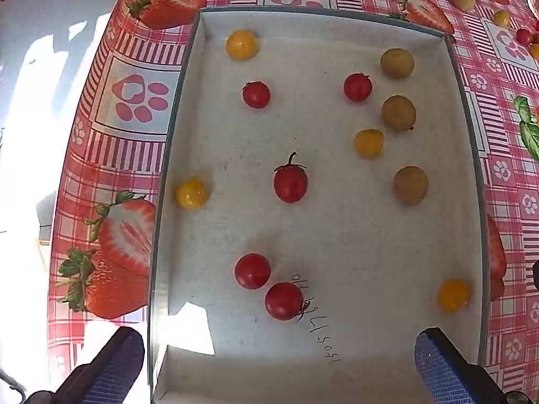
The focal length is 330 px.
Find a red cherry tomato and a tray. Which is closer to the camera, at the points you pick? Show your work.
Red cherry tomato: pixel (253, 271), depth ≈ 19.0 cm
Tray: pixel (371, 259), depth ≈ 21.3 cm
Comparison: 19.0 < 21.3
Closer: red cherry tomato
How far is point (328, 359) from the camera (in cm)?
20.1
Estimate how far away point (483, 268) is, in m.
0.185
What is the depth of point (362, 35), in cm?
23.5
